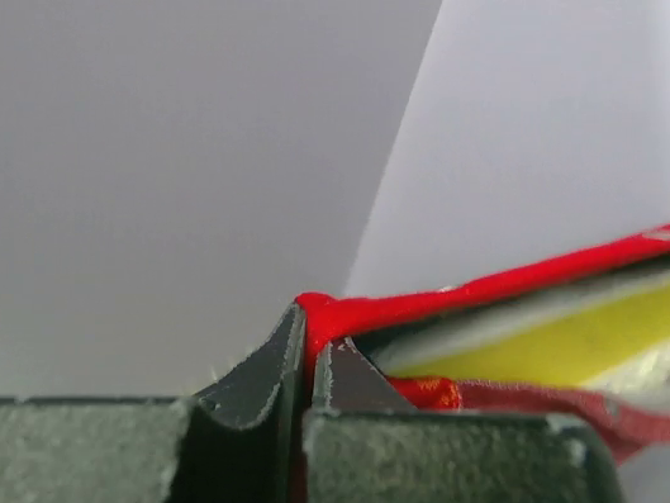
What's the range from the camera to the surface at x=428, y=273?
about 1018 mm
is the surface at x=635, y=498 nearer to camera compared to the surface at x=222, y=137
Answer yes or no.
no
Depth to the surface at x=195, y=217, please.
about 689 mm
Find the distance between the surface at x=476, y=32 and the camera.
about 824 mm
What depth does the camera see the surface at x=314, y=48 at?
about 700 mm
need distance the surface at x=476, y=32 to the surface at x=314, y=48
about 303 mm
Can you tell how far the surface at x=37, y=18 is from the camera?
about 412 mm
